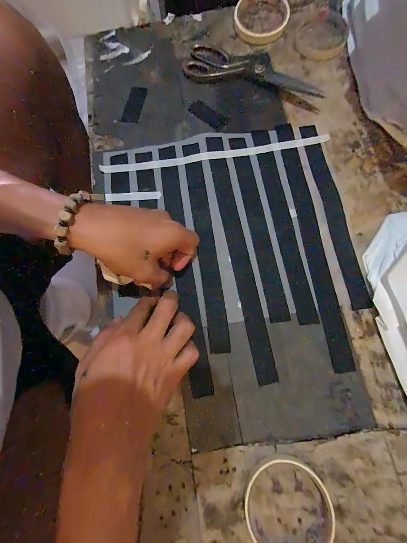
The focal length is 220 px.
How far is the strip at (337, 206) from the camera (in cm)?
30.6
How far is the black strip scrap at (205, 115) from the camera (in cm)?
34.3
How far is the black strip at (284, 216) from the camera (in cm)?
30.7
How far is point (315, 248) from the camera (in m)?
0.294
